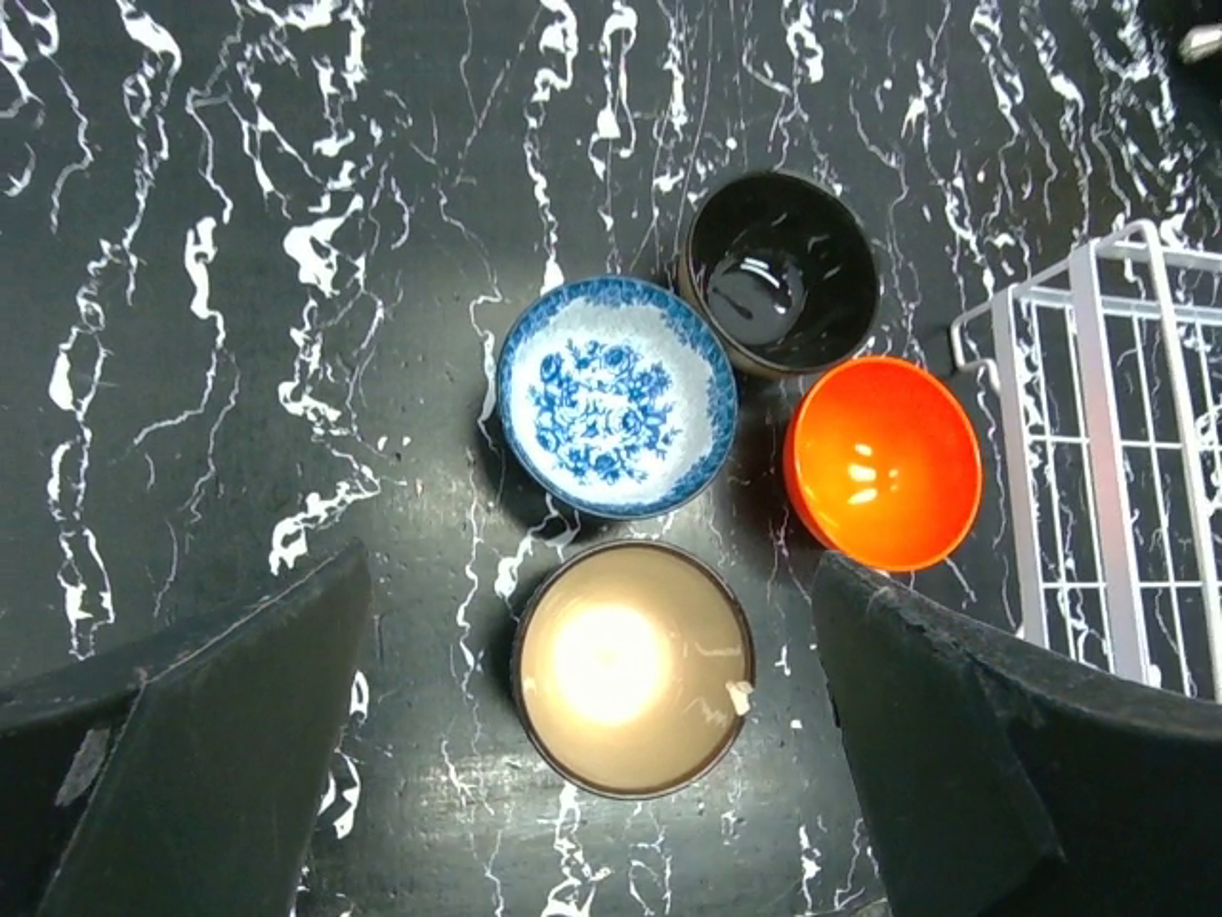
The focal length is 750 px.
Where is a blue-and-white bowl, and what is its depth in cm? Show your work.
Position in the image: (617, 405)
Endpoints: (617, 277), (617, 518)
Size in the image = 518 - 277 = 241 px
Physical size ≈ 11.7 cm
Depth = focal length * physical size / size in the image = 750 * 11.7 / 241 = 36.4 cm
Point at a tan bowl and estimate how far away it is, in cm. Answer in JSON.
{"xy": [634, 654], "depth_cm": 38.0}
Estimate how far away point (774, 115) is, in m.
0.474
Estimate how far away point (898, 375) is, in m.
0.400
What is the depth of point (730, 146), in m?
0.461
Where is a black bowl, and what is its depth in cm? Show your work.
Position in the image: (778, 272)
Endpoints: (717, 189), (846, 358)
Size in the image = sqrt((846 - 717)^2 + (358 - 189)^2) = 213 px
Physical size ≈ 11.0 cm
Depth = focal length * physical size / size in the image = 750 * 11.0 / 213 = 38.7 cm
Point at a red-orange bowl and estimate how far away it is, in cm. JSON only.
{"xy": [884, 476], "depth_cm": 42.1}
